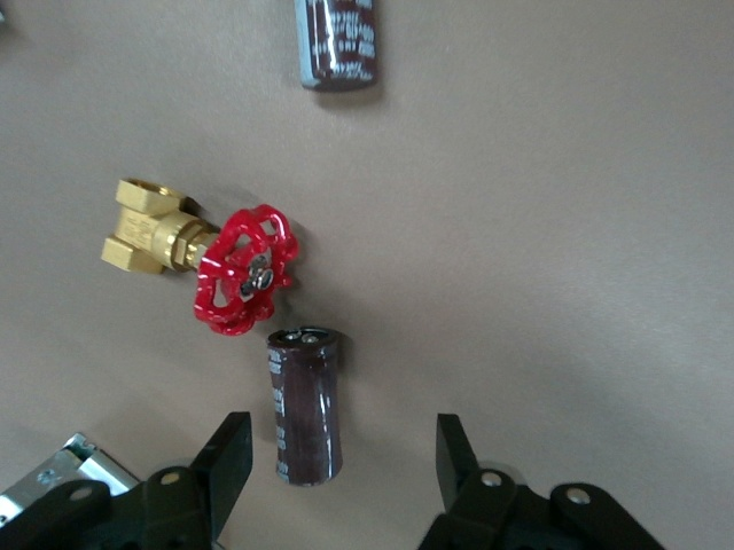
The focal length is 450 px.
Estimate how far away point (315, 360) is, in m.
0.176
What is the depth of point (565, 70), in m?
0.177
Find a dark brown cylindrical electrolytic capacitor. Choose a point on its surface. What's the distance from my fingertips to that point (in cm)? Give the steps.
Where the fingertips would meet: pixel (342, 447), depth: about 16.4 cm
Dark brown cylindrical electrolytic capacitor: pixel (306, 403), depth: about 17.8 cm
Ahead = object depth - fingertip depth = 17.8 - 16.4 = 1.4 cm
Right of the fingertips: about -1.5 cm
Down from the fingertips: about -1.3 cm
Distance = sqrt(ahead^2 + right^2 + down^2) = sqrt(1.4^2 + (-1.5)^2 + (-1.3)^2) = 2.4 cm
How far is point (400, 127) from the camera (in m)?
0.184
